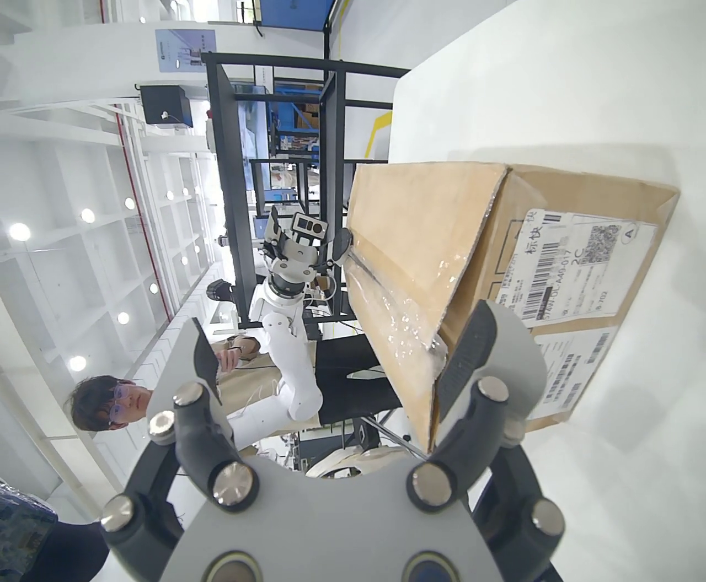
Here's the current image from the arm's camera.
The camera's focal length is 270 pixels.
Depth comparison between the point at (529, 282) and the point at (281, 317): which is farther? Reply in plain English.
My answer is the point at (281, 317).
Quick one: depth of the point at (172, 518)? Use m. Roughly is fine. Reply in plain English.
Somewhere near 0.07 m.
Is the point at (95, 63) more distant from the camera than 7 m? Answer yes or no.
no
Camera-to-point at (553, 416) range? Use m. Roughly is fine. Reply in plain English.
Somewhere near 0.26 m.
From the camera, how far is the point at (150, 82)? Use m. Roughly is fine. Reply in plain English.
Around 3.10 m.
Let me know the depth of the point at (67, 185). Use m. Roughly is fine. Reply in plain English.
Approximately 3.83 m.
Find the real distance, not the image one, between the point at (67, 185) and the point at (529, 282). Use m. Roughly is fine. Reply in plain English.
I'd say 5.91 m.
